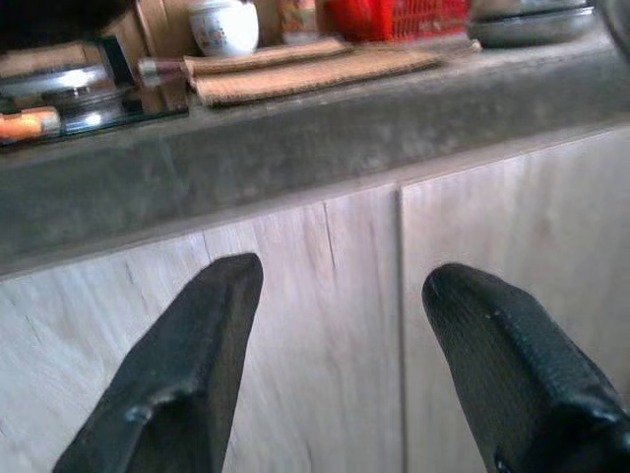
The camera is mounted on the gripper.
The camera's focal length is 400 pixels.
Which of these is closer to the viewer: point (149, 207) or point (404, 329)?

Point (149, 207).

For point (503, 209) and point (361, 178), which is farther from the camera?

Point (503, 209).

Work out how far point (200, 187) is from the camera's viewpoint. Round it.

34 centimeters.

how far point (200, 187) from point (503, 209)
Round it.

33 centimeters.

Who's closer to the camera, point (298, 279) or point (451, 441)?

Point (298, 279).

